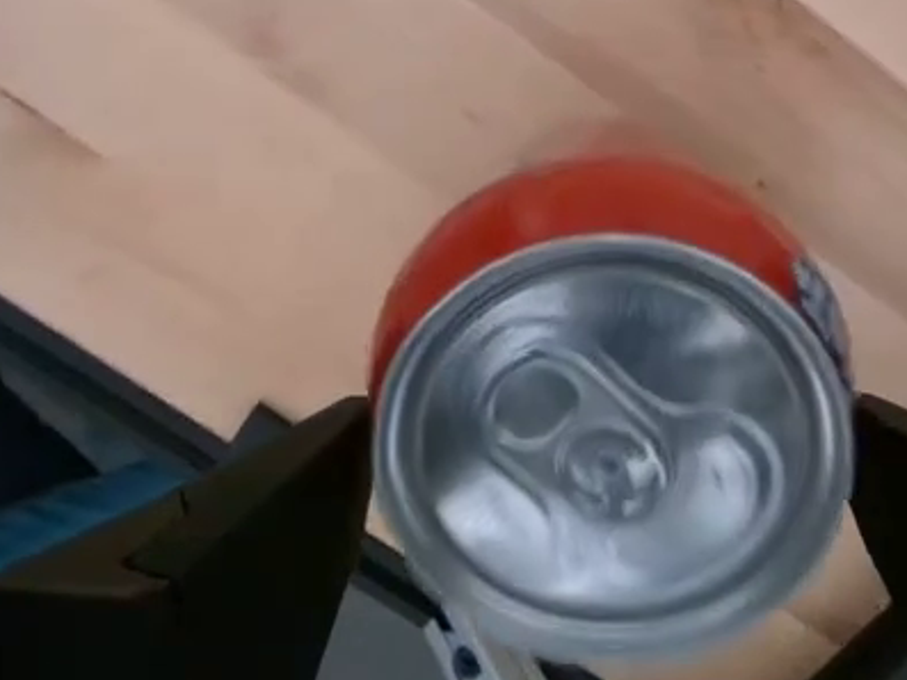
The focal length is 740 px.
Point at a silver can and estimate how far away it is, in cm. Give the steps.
Location: (613, 452)
Edges: (378, 447), (851, 447)
Apparent size = 851 - 378 = 473 px
Actual size: about 6.0 cm
Distance from the camera = focal length * actual size / apparent size = 740 * 6.0 / 473 = 9.4 cm
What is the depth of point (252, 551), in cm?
7.0
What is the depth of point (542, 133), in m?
0.190
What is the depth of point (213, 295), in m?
0.210
